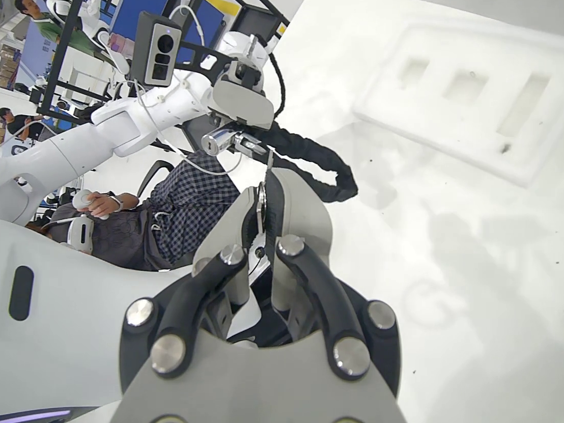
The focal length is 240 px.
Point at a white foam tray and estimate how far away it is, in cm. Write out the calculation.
Position in the image: (487, 94)
Opposite edges: (448, 154), (503, 23)
Span in pixels = sqrt((503 - 448)**2 + (154 - 23)**2) = 142 px
Actual span ~ 21.5 cm
Depth = focal length * actual span / span in pixels = 240 * 21.5 / 142 = 36.3 cm
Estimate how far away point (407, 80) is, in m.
0.435
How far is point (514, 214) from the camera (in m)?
0.332
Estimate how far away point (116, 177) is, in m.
3.294
